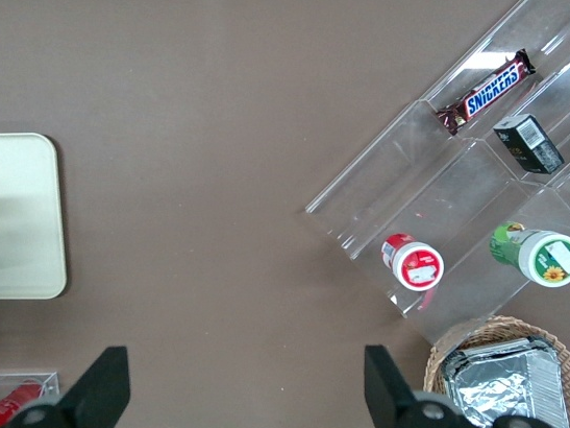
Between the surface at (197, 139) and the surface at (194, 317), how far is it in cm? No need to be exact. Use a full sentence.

Measured point to point, the surface at (194, 317) and the surface at (197, 139) are 28 cm apart.

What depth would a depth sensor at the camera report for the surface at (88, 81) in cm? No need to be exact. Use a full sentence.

Along the camera's viewing axis, the surface at (88, 81) is 60 cm out.

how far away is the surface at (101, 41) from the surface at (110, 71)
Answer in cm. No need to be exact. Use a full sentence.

Between the surface at (110, 71) and the surface at (101, 41), the distance is 4 cm.

